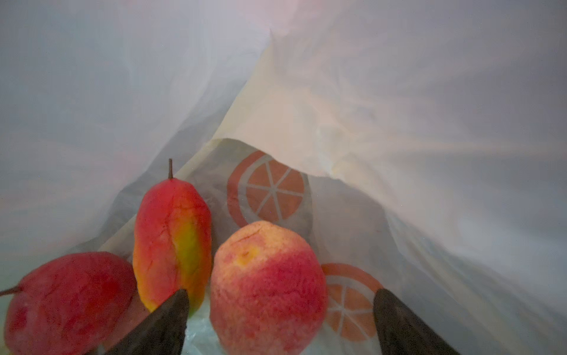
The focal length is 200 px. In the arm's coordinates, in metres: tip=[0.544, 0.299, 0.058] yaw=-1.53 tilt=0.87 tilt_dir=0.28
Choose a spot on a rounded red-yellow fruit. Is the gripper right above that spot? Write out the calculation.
Rounded red-yellow fruit: at (266, 286)
Where the gripper would land: (281, 295)
Error right in the picture ≈ -0.005 m
Error up in the picture ≈ 0.004 m
Picture right, in the arm's axes = (cos(yaw), sin(yaw)) = (cos(-1.53), sin(-1.53)) = (0.041, -0.999)
Picture up, in the arm's axes = (-sin(yaw), cos(yaw)) = (0.999, 0.041)
Move = error right · picture right + error up · picture up = -0.005 · (0.041, -0.999) + 0.004 · (0.999, 0.041) = (0.004, 0.005) m
Goal = tip + move = (0.544, 0.299) + (0.004, 0.005) = (0.548, 0.304) m
Length of the move = √(0.004² + 0.005²) = 0.006 m
Lined up (within 0.02 m)? 0.006 < 0.02, so yes
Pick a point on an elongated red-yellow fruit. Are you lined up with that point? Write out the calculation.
Elongated red-yellow fruit: at (173, 245)
Where the gripper would land: (281, 295)
Error right in the picture ≈ -0.063 m
Error up in the picture ≈ 0.022 m
Picture right, in the arm's axes = (cos(yaw), sin(yaw)) = (cos(-1.53), sin(-1.53)) = (0.041, -0.999)
Picture up, in the arm's axes = (-sin(yaw), cos(yaw)) = (0.999, 0.041)
Move = error right · picture right + error up · picture up = -0.063 · (0.041, -0.999) + 0.022 · (0.999, 0.041) = (0.019, 0.064) m
Goal = tip + move = (0.544, 0.299) + (0.019, 0.064) = (0.563, 0.363) m
Length of the move = √(0.019² + 0.064²) = 0.067 m
Lined up (within 0.02 m)? 0.067 ≥ 0.02, so no
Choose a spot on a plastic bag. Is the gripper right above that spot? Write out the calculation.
Plastic bag: at (398, 123)
Where the gripper would land: (281, 295)
Error right in the picture ≈ 0.079 m
Error up in the picture ≈ 0.105 m
Picture right, in the arm's axes = (cos(yaw), sin(yaw)) = (cos(-1.53), sin(-1.53)) = (0.041, -0.999)
Picture up, in the arm's axes = (-sin(yaw), cos(yaw)) = (0.999, 0.041)
Move = error right · picture right + error up · picture up = 0.079 · (0.041, -0.999) + 0.105 · (0.999, 0.041) = (0.108, -0.075) m
Goal = tip + move = (0.544, 0.299) + (0.108, -0.075) = (0.652, 0.224) m
Length of the move = √(0.108² + (-0.075)²) = 0.131 m
Lined up (within 0.02 m)? 0.131 ≥ 0.02, so no
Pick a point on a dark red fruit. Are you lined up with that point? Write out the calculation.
Dark red fruit: at (67, 304)
Where the gripper would land: (281, 295)
Error right in the picture ≈ -0.125 m
Error up in the picture ≈ -0.009 m
Picture right, in the arm's axes = (cos(yaw), sin(yaw)) = (cos(-1.53), sin(-1.53)) = (0.041, -0.999)
Picture up, in the arm's axes = (-sin(yaw), cos(yaw)) = (0.999, 0.041)
Move = error right · picture right + error up · picture up = -0.125 · (0.041, -0.999) + (-0.009) · (0.999, 0.041) = (-0.014, 0.125) m
Goal = tip + move = (0.544, 0.299) + (-0.014, 0.125) = (0.530, 0.424) m
Length of the move = √((-0.014)² + 0.125²) = 0.126 m
Lined up (within 0.02 m)? 0.126 ≥ 0.02, so no
